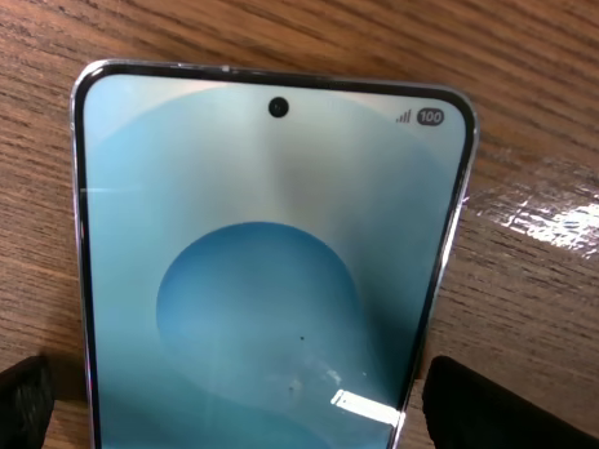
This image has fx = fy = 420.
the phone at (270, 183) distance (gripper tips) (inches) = 1.9
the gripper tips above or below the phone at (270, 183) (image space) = below
